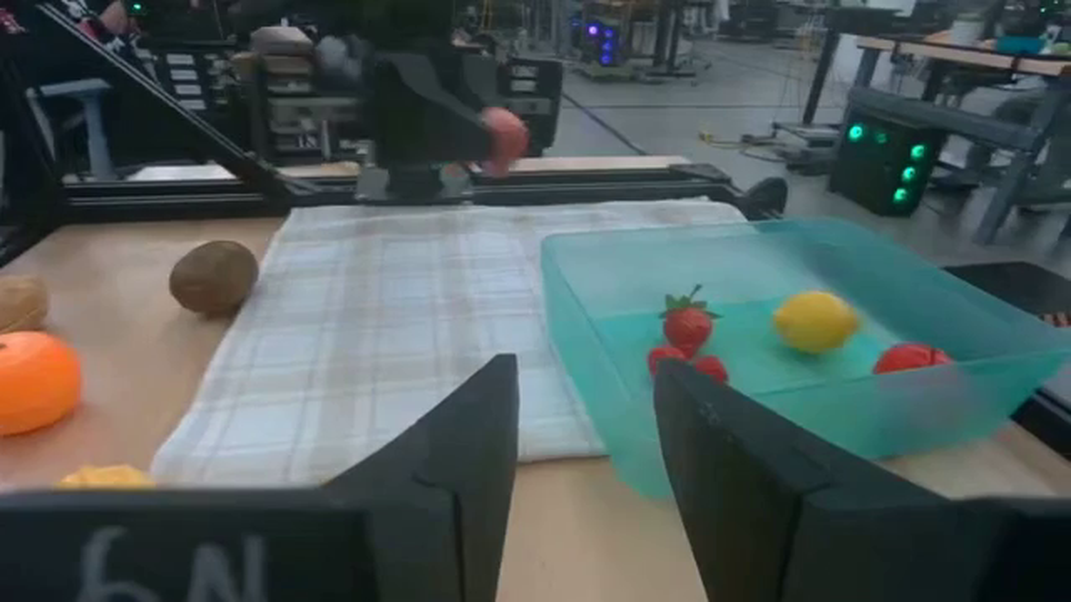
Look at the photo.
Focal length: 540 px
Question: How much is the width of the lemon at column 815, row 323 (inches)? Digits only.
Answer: 1.7

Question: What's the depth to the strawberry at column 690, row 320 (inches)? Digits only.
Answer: 14.6

